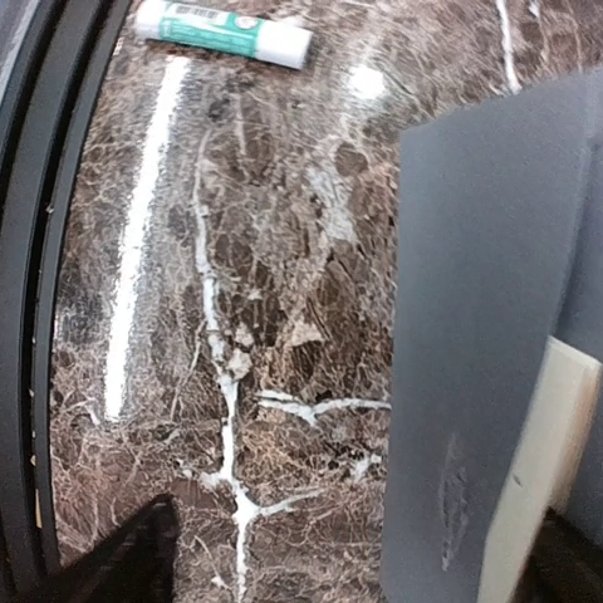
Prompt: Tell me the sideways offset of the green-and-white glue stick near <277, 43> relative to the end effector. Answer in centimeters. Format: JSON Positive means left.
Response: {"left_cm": 3.0}

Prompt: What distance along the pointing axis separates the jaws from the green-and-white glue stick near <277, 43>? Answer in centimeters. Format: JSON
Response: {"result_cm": 13.8}

